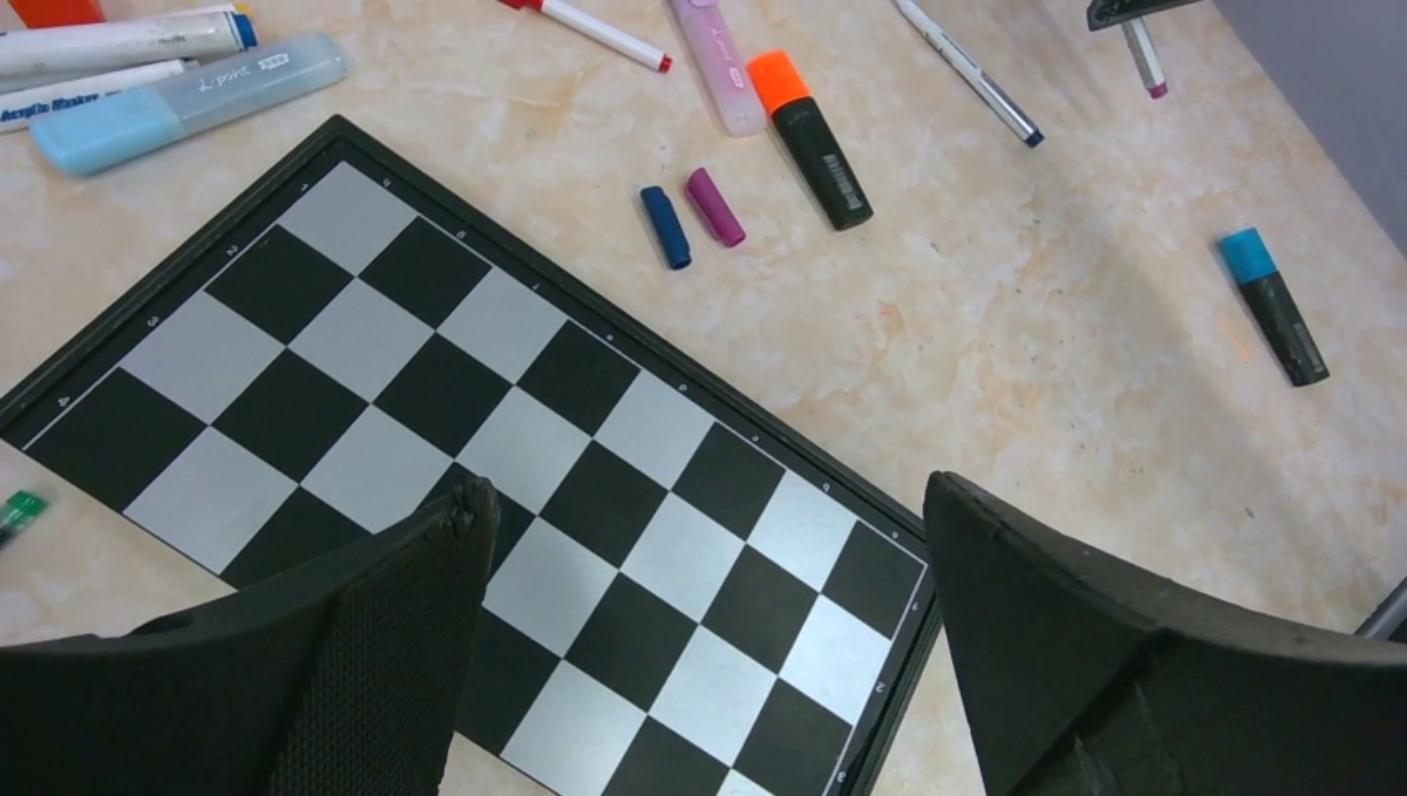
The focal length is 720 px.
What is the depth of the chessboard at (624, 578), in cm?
26.0
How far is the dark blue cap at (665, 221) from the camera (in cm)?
36.0
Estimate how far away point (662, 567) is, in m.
0.265
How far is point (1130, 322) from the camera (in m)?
0.426
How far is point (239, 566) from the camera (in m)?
0.228
